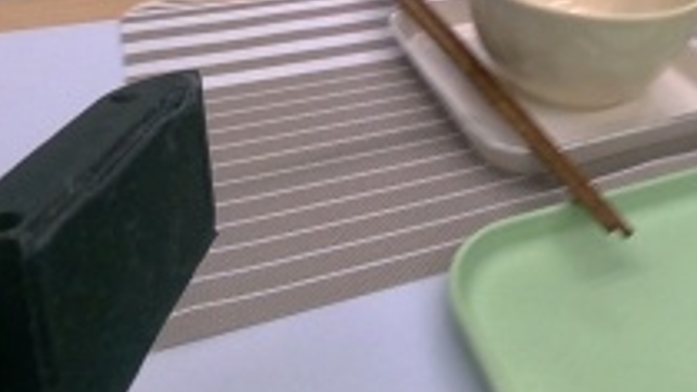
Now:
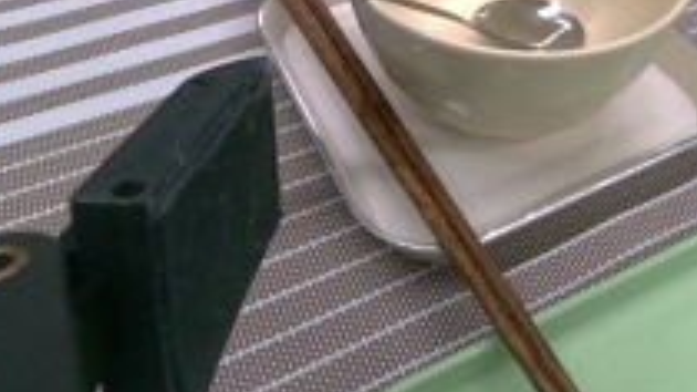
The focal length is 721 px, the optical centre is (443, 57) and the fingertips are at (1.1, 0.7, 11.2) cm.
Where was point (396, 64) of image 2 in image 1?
[500, 43]
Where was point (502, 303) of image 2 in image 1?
[575, 172]
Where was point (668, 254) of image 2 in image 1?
[694, 167]
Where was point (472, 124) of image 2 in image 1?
[551, 89]
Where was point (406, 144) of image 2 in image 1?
[504, 90]
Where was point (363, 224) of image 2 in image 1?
[472, 142]
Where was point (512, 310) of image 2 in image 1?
[582, 176]
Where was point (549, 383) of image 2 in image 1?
[608, 216]
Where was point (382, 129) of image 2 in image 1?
[487, 82]
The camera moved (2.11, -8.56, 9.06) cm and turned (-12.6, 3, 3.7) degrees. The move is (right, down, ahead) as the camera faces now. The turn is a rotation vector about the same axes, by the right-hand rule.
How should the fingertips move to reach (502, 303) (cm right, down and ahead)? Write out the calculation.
In image 1: (575, 172)
Lens distortion: small
Corrected for the turn = (575, 172) rotated by (12.6, -3, -3.7) degrees = (537, 5)
Parallax in y = 5 − 303 = -298 px
Pixels from centre = 5 − 57 = -52 px
Depth = (focal length × move down − pixels from centre × move ahead) / parallax = (721 × (-8.56) − (-52) × 9.06) / (-298) = (-6171.76 − (-471.12)) / (-298) = -5700.64 / (-298) = 19.1 cm
Right of the camera = (x − centre x) × depth / focal length = (502 − 443) × 19.1 / 721 = 1.6 cm
Down from the camera = (y − centre y) × depth / focal length = (303 − 57) × 19.1 / 721 = 6.5 cm
Offset = (right, down, depth) − fingertips = (1.6, 6.5, 19.1) − (1.1, 0.7, 11.2) = (0.5, 5.8, 7.9) cm
If I closed now, would that point be between the fingertips? no
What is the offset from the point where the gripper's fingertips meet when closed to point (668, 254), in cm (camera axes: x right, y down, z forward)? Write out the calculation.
In image 1: (694, 167)
Lens distortion: small
Corrected for the turn = (694, 167) rotated by (12.6, -3, -3.7) degrees = (652, -8)
Parallax in y = -8 − 254 = -262 px
Pixels from centre = -8 − 57 = -65 px
Depth = (focal length × move down − pixels from centre × move ahead) / parallax = (721 × (-8.56) − (-65) × 9.06) / (-262) = (-6171.76 − (-588.9)) / (-262) = -5582.86 / (-262) = 21.3 cm
Right of the camera = (x − centre x) × depth / focal length = (668 − 443) × 21.3 / 721 = 6.6 cm
Down from the camera = (y − centre y) × depth / focal length = (254 − 57) × 21.3 / 721 = 5.8 cm
Offset = (right, down, depth) − fingertips = (6.6, 5.8, 21.3) − (1.1, 0.7, 11.2) = (5.5, 5.1, 10.1) cm
If I closed now, would that point be between the fingertips? no
